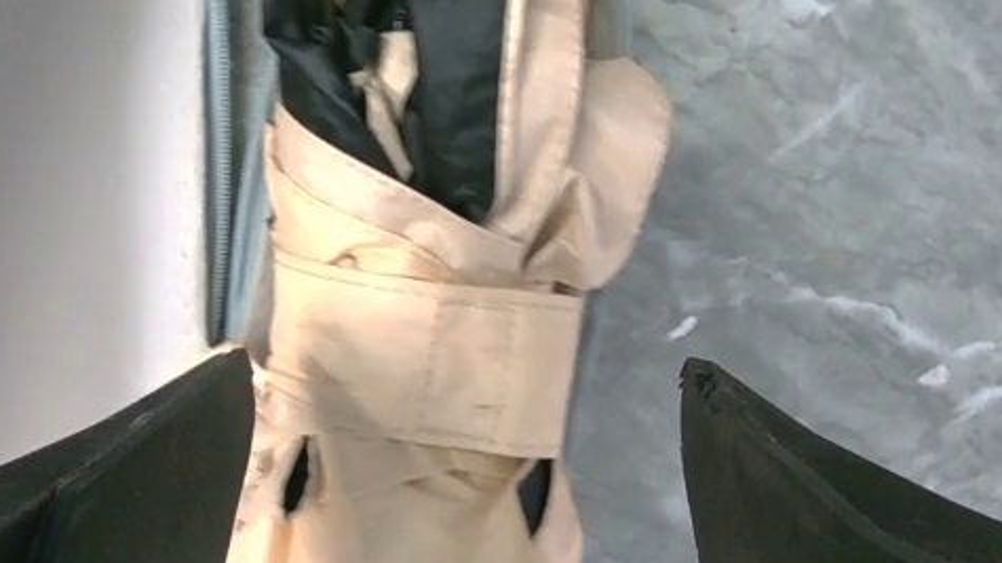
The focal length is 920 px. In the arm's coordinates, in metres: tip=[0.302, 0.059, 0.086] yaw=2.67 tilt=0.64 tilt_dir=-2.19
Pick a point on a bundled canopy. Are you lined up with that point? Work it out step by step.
Bundled canopy: pixel (465, 148)
Where the gripper would land if lowered vertically: (457, 352)
Gap right in the image ~ 0.001 m
Gap up in the image ~ 0.035 m
Image right, in the arm's axes = (cos(yaw), sin(yaw)) = (cos(2.67), sin(2.67)) = (-0.891, 0.454)
Image up, in the arm's axes = (-sin(yaw), cos(yaw)) = (-0.454, -0.891)
Move = gap right * image right + gap up * image up = 0.001 * (-0.891, 0.454) + 0.035 * (-0.454, -0.891) = (-0.017, -0.031) m
New position = tip + move = (0.302, 0.059) + (-0.017, -0.031) = (0.285, 0.028) m
Length of the move = sqrt((-0.017)**2 + (-0.031)**2) = 0.035 m
Lined up (within 0.02 m)? 0.035 >= 0.02, so no
